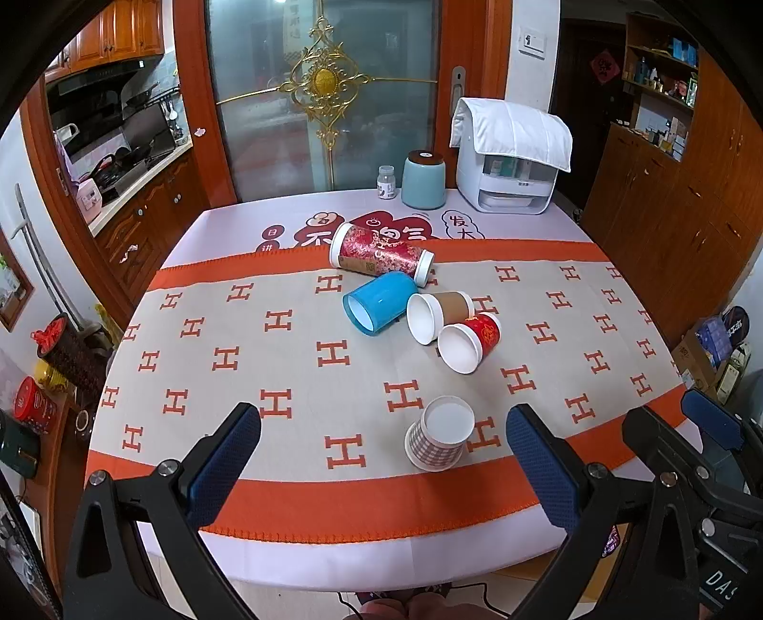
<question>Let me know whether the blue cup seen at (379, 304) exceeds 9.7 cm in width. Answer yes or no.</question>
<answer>no</answer>
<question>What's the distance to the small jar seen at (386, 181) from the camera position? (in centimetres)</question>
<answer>71.5 cm</answer>
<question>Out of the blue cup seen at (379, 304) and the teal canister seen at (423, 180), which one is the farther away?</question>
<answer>the teal canister</answer>
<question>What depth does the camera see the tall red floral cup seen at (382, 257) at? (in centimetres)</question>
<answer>48.5 cm</answer>
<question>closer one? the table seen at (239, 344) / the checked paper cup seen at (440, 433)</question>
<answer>the checked paper cup</answer>
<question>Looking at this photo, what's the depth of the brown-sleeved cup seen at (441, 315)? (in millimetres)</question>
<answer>402 mm</answer>
